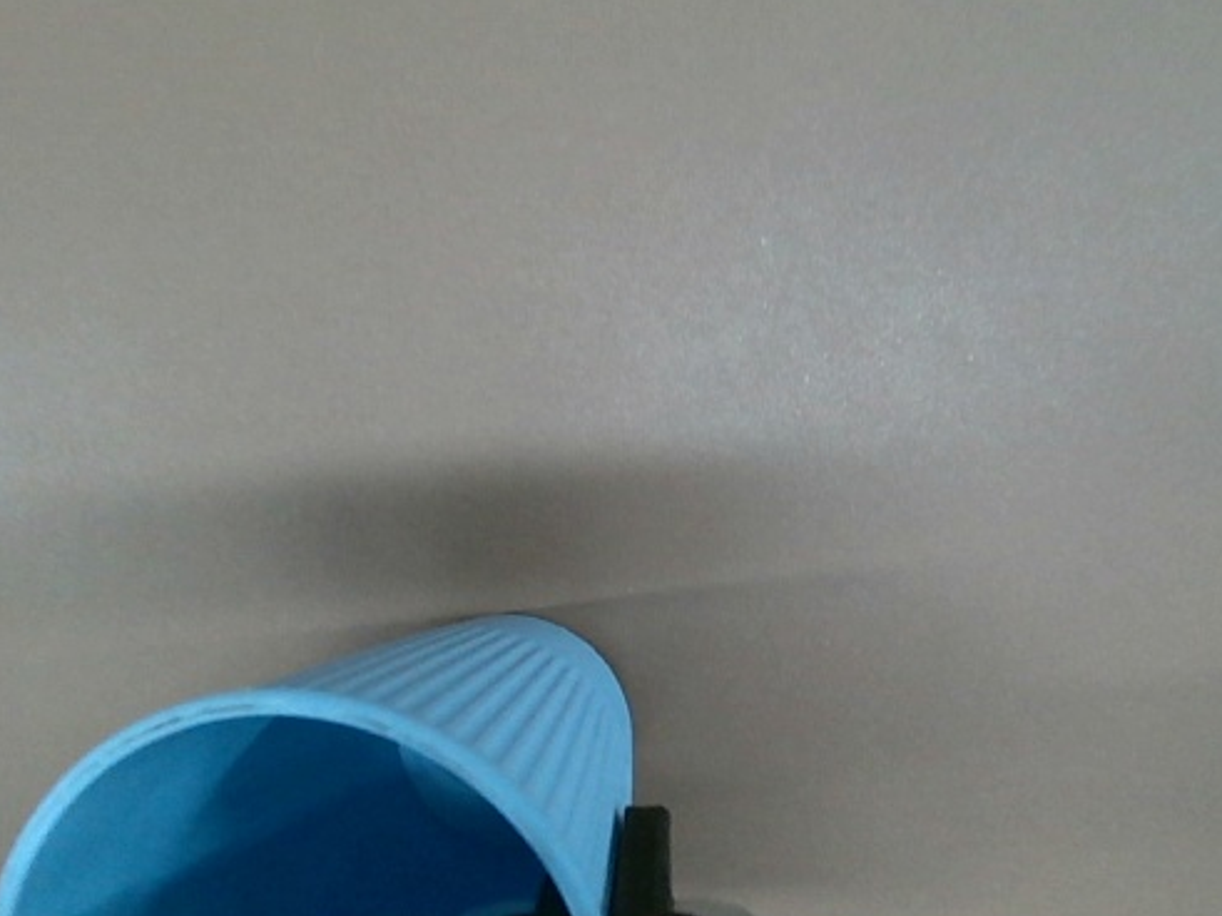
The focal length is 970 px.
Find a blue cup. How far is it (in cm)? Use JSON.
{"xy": [394, 792], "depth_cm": 20.8}
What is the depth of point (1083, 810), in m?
0.224
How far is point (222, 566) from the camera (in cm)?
21.9
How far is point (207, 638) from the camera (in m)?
0.220
